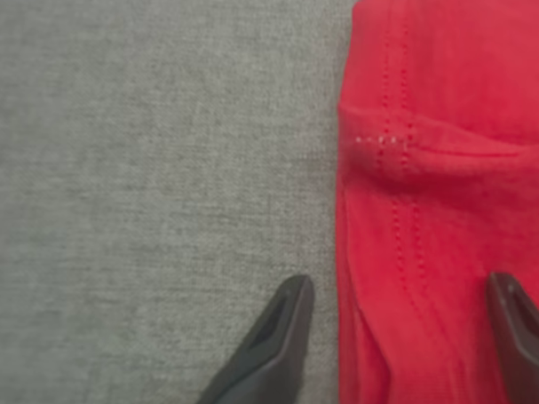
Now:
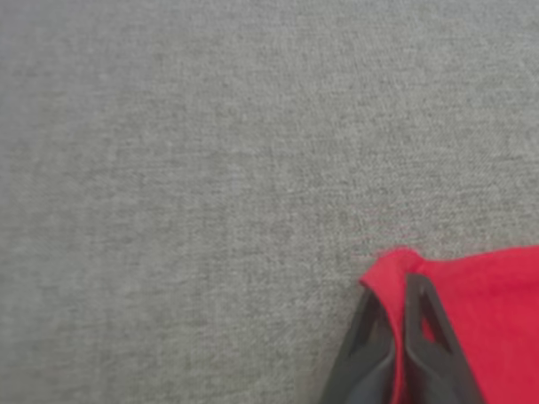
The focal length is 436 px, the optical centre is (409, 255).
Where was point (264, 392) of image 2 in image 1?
out of view
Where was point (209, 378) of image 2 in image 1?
out of view
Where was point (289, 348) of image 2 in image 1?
out of view
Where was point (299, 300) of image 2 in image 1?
out of view
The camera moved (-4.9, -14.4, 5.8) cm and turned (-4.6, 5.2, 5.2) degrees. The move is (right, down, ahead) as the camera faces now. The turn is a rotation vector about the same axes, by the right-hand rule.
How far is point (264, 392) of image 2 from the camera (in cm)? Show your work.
Match in image 1: out of view, so can't triangulate
Depth by eye ~ 8.6 cm
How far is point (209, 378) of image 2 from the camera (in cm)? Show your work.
Match in image 1: out of view, so can't triangulate
Depth by eye ~ 8.5 cm
